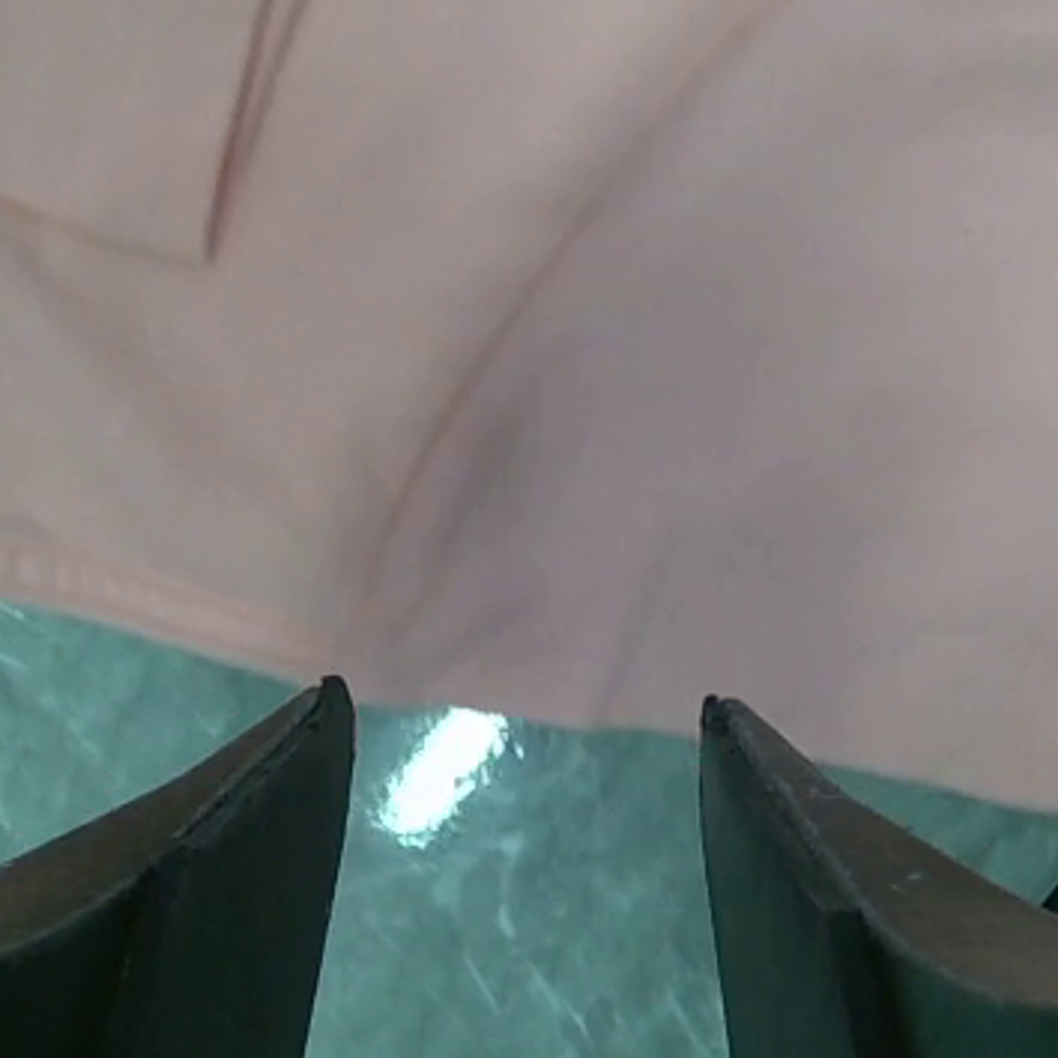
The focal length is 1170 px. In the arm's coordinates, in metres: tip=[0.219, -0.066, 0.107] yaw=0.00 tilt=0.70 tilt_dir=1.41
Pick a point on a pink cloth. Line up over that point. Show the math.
Pink cloth: pixel (596, 288)
Going straight down, the gripper lands at: (480, 577)
Offset right in the picture: about 0.024 m
Offset up in the picture: about 0.059 m
Picture right, in the arm's axes = (cos(yaw), sin(yaw)) = (cos(0.00), sin(0.00)) = (1.000, 0.000)
Picture up, in the arm's axes = (-sin(yaw), cos(yaw)) = (0.000, 1.000)
Move = offset right * picture right + offset up * picture up = 0.024 * (1.000, 0.000) + 0.059 * (0.000, 1.000) = (0.024, 0.059) m
Target = tip + move = (0.219, -0.066) + (0.024, 0.059) = (0.243, -0.007) m
Length of the move = sqrt(0.024^2 + 0.059^2) = 0.064 m
Lined up to begin with (within 0.02 m)? 0.064 >= 0.02, so no
